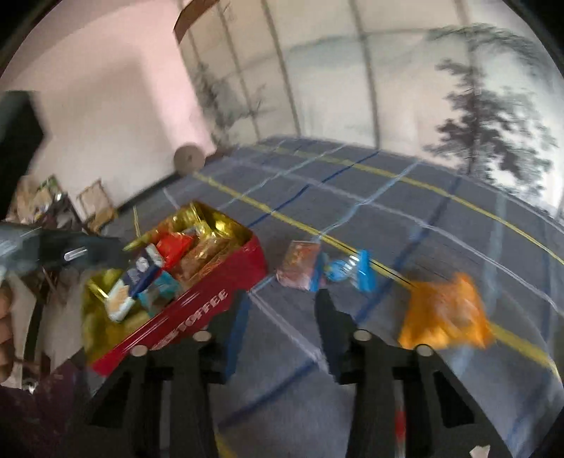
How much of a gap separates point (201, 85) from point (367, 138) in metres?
1.748

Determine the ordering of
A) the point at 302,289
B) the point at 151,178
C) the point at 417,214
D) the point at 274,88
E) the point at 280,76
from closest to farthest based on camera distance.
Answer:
the point at 302,289 → the point at 417,214 → the point at 280,76 → the point at 274,88 → the point at 151,178

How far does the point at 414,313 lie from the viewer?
0.154 meters

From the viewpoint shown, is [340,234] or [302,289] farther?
[340,234]

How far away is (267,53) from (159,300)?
1.405 meters

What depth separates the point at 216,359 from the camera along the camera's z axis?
0.069 m

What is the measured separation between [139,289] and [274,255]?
0.183m

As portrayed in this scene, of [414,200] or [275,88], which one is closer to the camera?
[414,200]

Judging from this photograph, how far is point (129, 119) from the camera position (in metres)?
2.044

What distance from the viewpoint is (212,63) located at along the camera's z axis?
133.6 cm

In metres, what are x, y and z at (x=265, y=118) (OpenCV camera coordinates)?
(-0.106, -0.859, 1.371)

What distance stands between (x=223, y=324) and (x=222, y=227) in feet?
0.713

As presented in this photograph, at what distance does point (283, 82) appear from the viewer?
3.419 feet

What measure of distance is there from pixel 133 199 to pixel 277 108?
2.532 metres

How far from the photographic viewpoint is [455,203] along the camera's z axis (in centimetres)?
25.7

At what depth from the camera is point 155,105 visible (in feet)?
7.119

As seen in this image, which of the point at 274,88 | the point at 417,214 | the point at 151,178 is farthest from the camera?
the point at 151,178

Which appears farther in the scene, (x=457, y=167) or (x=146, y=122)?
(x=146, y=122)

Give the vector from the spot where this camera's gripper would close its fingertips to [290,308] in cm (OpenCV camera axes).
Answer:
(0.8, 2.9, 7.0)

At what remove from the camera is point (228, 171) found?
546 millimetres

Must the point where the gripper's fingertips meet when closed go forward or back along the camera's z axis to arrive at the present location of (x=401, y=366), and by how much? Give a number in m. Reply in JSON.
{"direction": "back", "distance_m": 0.070}

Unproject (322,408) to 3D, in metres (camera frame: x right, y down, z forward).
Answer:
(0.030, 0.124, 0.122)

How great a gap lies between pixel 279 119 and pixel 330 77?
0.517 meters

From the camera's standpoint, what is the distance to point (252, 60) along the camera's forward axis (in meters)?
1.070

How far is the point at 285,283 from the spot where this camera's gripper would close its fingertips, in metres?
0.075

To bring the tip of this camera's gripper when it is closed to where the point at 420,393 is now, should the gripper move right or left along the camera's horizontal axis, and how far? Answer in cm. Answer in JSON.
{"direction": "right", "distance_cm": 4.3}

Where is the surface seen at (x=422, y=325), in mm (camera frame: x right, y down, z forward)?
(115, 70, 139)
